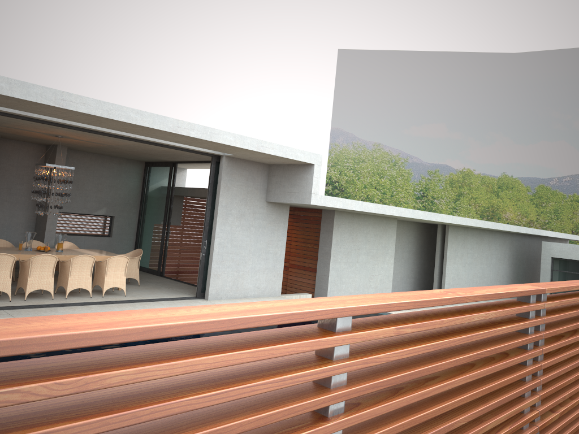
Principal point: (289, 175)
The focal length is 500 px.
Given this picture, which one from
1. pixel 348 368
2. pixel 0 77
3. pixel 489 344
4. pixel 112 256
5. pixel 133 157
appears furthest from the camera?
pixel 133 157

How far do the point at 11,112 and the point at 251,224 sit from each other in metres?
5.71

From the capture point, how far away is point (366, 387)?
1618 millimetres

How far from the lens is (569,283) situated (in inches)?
135

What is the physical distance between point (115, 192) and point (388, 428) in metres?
14.0

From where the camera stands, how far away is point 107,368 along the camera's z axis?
3.33ft

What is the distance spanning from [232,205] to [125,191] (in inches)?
190

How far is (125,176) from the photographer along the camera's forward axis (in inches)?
584

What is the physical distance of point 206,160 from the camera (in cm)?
1290

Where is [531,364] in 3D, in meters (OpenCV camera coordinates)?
(1.36, 1.07, 2.81)

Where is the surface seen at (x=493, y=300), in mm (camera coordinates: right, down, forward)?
(8765, 5414, 21486)

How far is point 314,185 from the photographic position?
11351 millimetres

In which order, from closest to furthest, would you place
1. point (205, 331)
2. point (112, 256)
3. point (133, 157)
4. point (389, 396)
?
point (205, 331)
point (389, 396)
point (112, 256)
point (133, 157)

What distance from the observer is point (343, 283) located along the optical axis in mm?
14586

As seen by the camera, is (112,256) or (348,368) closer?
(348,368)

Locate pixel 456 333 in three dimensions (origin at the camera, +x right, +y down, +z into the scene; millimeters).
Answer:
(728, 689, 2176)

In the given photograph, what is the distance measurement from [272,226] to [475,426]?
10.3 m

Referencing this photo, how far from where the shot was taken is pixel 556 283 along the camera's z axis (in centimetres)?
331

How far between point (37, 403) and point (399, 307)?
1.16m

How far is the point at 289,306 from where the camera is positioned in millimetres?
1442

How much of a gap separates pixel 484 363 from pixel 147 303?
8.80 m

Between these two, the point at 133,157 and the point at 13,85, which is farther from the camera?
the point at 133,157
